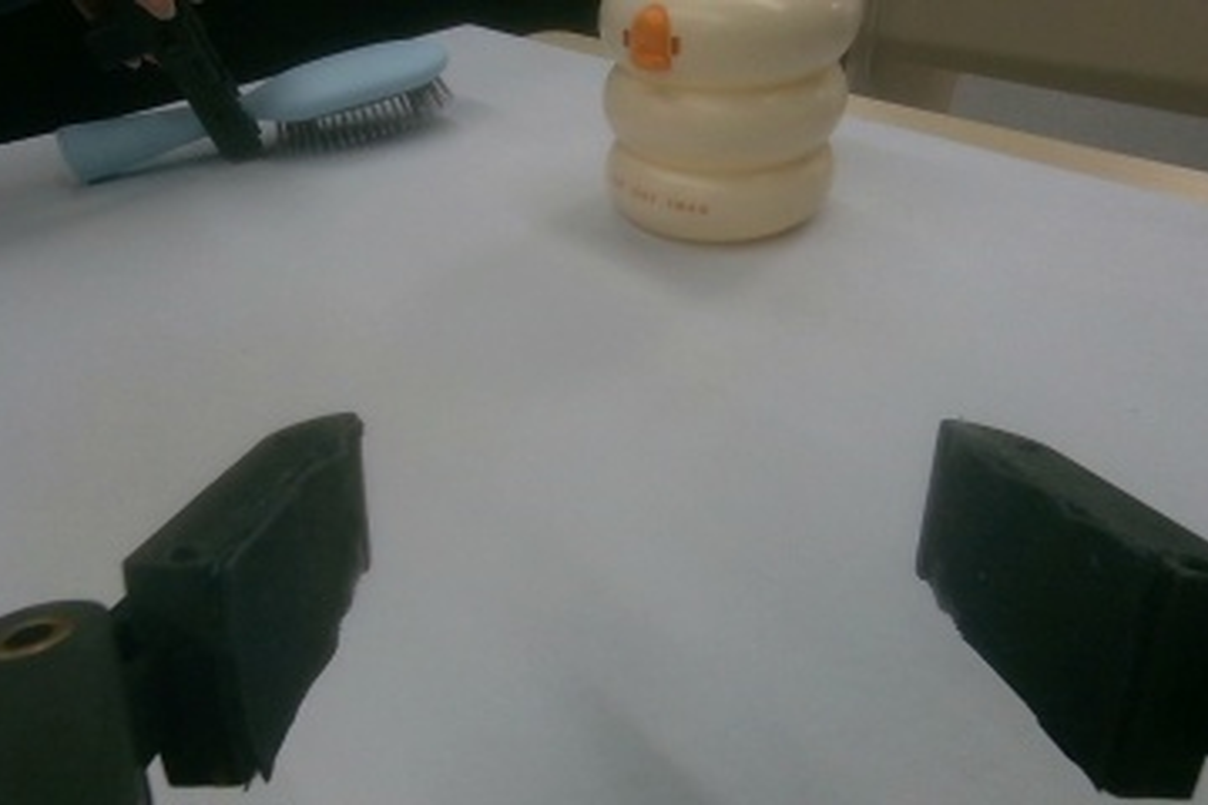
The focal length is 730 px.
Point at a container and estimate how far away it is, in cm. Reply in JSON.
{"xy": [723, 115], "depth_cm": 28.1}
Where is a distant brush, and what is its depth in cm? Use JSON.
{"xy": [270, 102], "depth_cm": 42.2}
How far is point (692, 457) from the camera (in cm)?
22.4
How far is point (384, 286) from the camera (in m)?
0.310
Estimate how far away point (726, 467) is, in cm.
22.0
